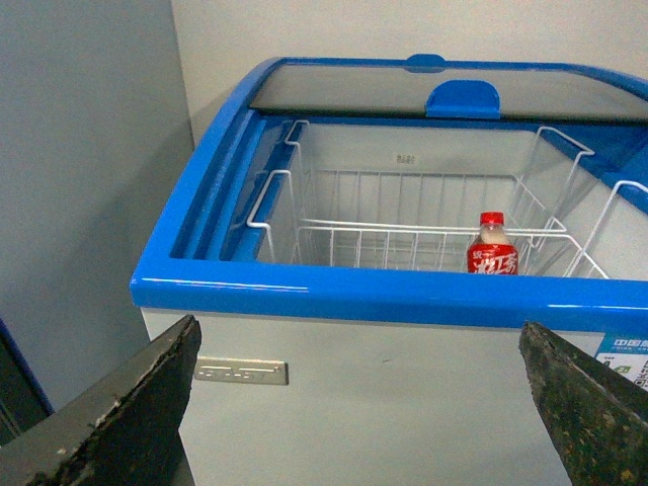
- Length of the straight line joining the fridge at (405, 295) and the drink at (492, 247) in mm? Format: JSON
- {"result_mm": 253}
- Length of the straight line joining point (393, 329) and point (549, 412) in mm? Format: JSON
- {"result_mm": 174}
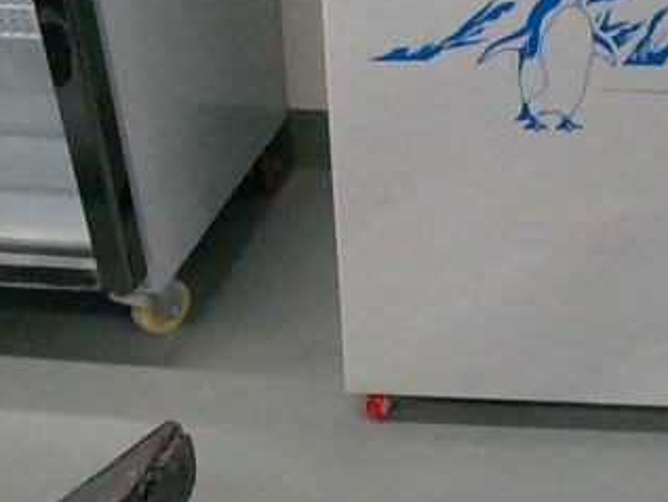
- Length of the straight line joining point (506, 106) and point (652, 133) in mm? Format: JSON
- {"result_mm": 117}
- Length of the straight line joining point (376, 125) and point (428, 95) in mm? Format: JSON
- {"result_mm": 50}
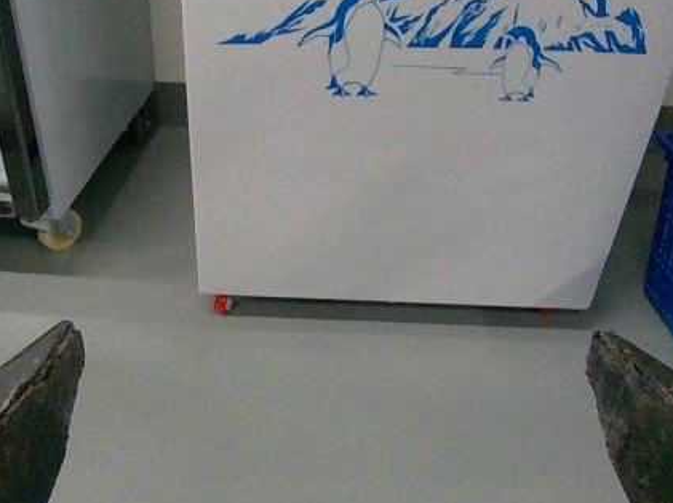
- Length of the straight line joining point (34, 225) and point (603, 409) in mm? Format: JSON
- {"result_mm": 862}
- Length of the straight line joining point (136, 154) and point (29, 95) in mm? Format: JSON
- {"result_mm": 513}
